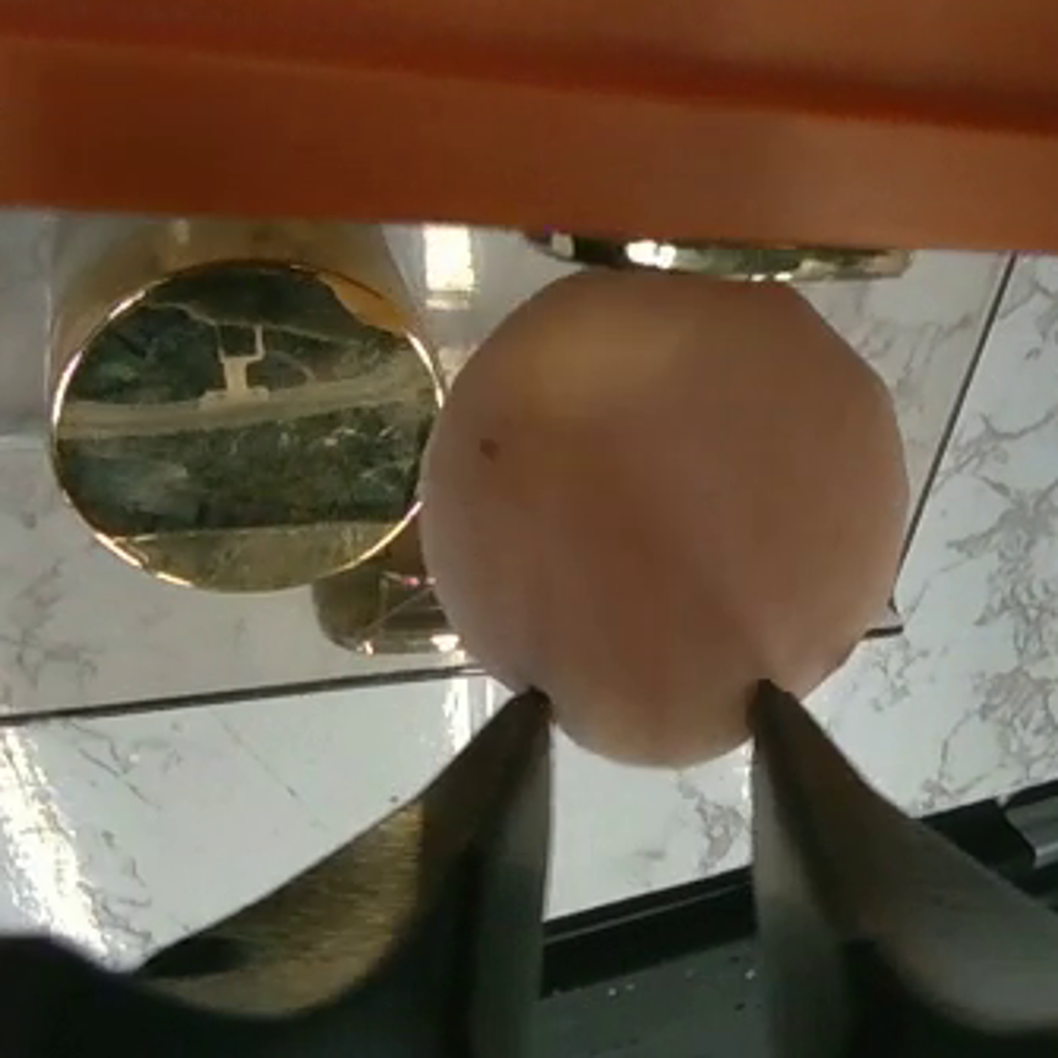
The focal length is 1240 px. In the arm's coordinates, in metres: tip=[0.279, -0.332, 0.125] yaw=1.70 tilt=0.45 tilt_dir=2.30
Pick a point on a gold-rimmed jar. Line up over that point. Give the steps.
Gold-rimmed jar: pixel (241, 371)
Going straight down, the gripper lands at: (648, 712)
Error right in the image ≈ -0.036 m
Error up in the image ≈ 0.026 m
Image right, in the arm's axes = (cos(yaw), sin(yaw)) = (cos(1.70), sin(1.70)) = (-0.129, 0.992)
Image up, in the arm's axes = (-sin(yaw), cos(yaw)) = (-0.992, -0.129)
Move = error right × image right + error up × image up = -0.036 × (-0.129, 0.992) + 0.026 × (-0.992, -0.129) = (-0.021, -0.039) m
New position = tip + move = (0.279, -0.332) + (-0.021, -0.039) = (0.258, -0.371) m
Length of the move = √((-0.021)² + (-0.039)²) = 0.044 m
Lined up before the move (within 0.02 m)? 0.044 ≥ 0.02, so no
